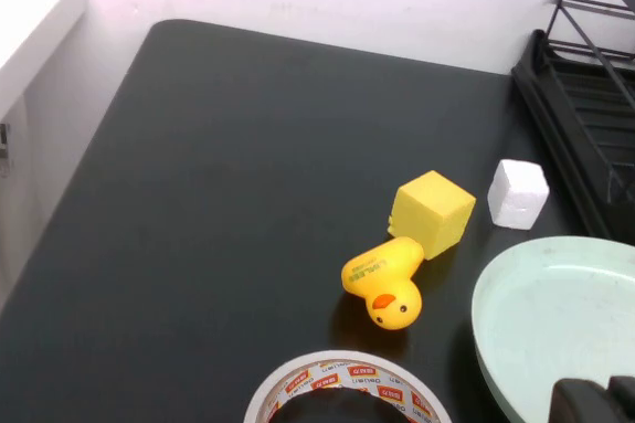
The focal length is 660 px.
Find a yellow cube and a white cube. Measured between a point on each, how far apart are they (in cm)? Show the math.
Yellow cube: pixel (432, 208), depth ≈ 40.9 cm
White cube: pixel (518, 193), depth ≈ 45.3 cm
Difference across the image ≈ 6.6 cm
Depth difference = 45.3 - 40.9 = 4.4 cm
Distance = sqrt(difference across the image^2 + depth difference^2) = sqrt(6.6^2 + 4.4^2) = 7.9 cm
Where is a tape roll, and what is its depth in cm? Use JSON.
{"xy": [321, 370], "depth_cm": 32.6}
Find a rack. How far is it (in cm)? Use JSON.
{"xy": [624, 149], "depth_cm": 57.2}
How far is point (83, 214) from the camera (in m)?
0.408
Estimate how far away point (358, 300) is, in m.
0.387
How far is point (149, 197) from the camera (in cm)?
43.1
